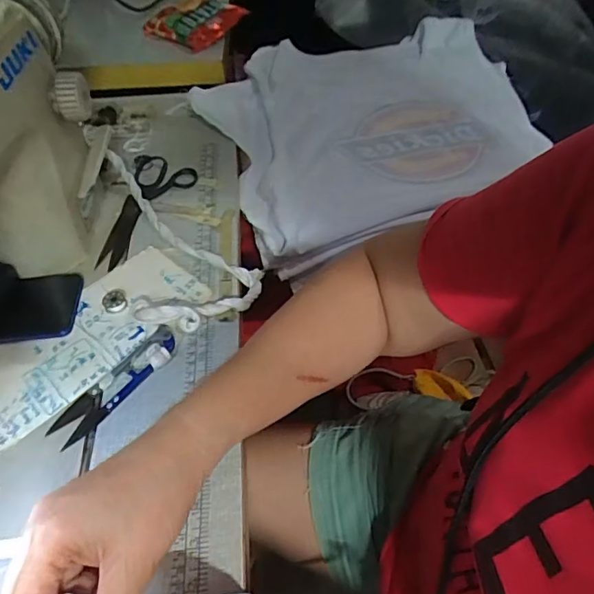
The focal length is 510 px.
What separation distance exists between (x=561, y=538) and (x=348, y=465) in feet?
0.959

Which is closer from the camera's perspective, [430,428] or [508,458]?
[508,458]

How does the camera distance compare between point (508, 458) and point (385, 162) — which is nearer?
point (508, 458)

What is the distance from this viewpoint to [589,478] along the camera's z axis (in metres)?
0.252

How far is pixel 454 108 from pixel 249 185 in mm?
337

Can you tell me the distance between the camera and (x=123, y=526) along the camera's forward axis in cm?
24.7

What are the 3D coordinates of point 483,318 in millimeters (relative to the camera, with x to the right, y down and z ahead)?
(122, 14, 334)

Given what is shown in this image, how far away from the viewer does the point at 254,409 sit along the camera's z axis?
0.310m

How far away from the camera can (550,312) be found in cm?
28.3

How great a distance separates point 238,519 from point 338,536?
206 millimetres

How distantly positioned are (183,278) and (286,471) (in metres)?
0.237

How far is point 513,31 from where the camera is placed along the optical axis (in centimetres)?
116.3

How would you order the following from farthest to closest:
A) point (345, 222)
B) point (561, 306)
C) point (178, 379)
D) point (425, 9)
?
point (425, 9), point (345, 222), point (178, 379), point (561, 306)

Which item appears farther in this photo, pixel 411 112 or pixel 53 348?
pixel 411 112

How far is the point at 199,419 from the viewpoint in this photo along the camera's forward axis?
0.939 ft

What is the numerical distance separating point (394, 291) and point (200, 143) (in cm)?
40.4

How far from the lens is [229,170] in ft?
2.116

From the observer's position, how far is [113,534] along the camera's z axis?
0.805 feet

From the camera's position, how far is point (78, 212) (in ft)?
1.631

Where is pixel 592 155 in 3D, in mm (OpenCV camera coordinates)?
(148, -71, 256)

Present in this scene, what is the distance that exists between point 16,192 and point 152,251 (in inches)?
5.45

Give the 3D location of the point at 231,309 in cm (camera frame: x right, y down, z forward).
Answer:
(-6.1, 1.1, 47.1)

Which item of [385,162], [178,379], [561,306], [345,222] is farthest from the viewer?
[385,162]
